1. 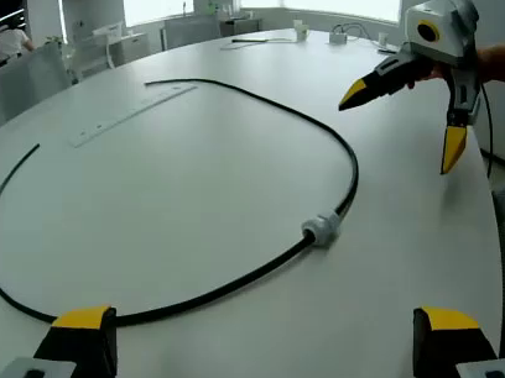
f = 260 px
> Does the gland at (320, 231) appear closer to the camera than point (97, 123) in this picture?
yes
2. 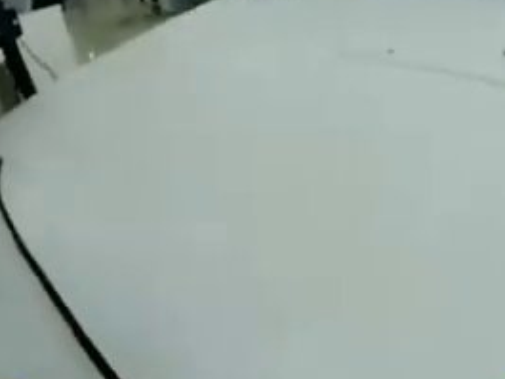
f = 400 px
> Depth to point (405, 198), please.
26.9 centimetres
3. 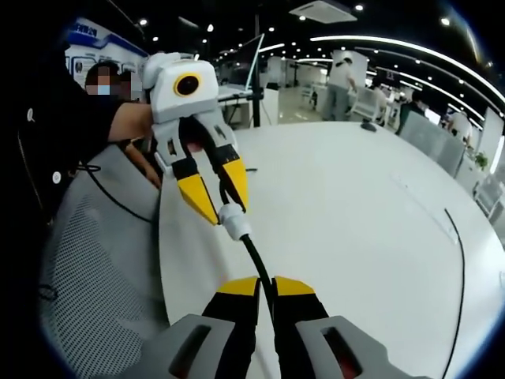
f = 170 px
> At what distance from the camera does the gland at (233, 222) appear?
13.2 centimetres
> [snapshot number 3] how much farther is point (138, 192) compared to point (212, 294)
9.5 centimetres
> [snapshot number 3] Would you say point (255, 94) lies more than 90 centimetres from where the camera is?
no
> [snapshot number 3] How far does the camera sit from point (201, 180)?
14.6 centimetres
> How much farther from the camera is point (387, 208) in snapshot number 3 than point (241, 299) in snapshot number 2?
5.4 centimetres
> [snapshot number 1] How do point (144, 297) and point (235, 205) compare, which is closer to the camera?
point (144, 297)
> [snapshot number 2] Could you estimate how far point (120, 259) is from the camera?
26.9 centimetres
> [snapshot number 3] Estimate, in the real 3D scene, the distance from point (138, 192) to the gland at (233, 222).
26.6 centimetres
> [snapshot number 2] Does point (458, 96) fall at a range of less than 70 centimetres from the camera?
yes
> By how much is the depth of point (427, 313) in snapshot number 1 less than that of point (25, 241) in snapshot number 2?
22.3 centimetres
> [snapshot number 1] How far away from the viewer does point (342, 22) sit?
193.8 centimetres
